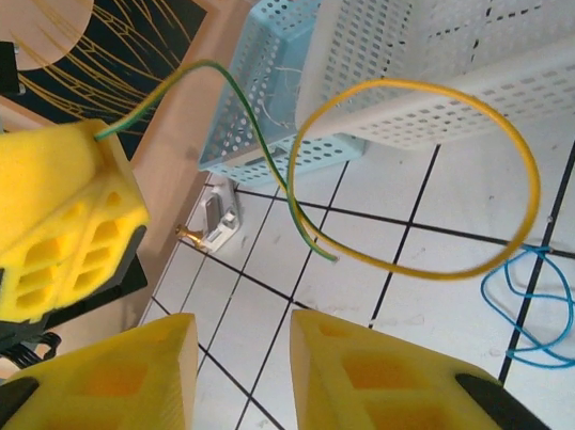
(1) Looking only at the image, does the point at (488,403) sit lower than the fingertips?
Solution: Yes.
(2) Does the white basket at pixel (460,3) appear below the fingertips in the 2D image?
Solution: No.
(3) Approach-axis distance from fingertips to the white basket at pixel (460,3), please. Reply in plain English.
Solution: Counting only the direction the gripper points, the white basket at pixel (460,3) is ahead of the jaw tips by 37 centimeters.
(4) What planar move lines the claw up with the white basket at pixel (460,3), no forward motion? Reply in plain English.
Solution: For a straight-on approach to the white basket at pixel (460,3), shift the end effector 22 centimeters right and 4 centimeters up.
